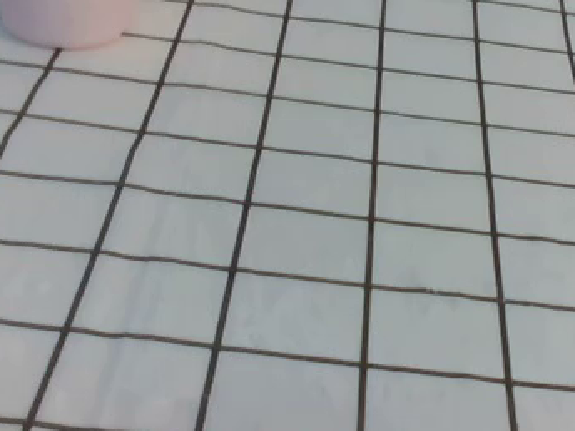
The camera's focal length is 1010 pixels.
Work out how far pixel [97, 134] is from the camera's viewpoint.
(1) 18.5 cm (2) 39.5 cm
(2)
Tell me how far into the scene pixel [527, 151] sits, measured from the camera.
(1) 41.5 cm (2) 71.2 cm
(1)
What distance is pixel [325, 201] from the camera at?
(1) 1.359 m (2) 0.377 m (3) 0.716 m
(2)
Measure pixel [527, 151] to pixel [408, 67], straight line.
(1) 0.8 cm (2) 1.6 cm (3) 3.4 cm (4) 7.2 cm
(4)
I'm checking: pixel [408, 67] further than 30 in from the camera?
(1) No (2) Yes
(1)
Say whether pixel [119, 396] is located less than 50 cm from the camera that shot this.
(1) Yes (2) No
(1)
